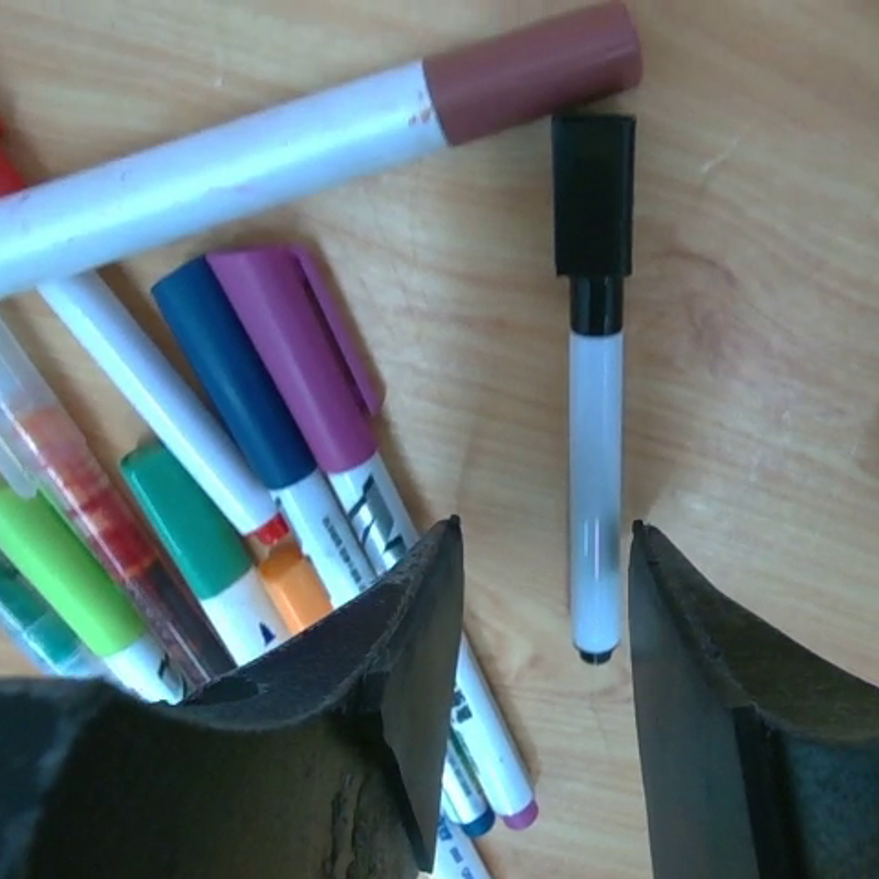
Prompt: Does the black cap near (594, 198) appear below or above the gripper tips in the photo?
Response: above

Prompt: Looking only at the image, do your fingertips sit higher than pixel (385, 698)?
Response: yes

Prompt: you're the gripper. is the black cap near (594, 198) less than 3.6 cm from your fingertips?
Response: no

